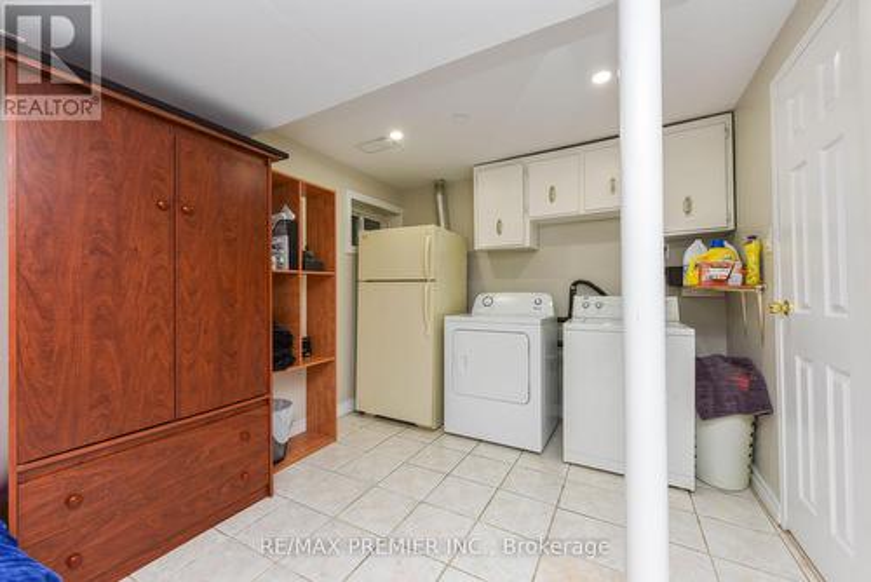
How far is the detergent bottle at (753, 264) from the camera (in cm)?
180.1
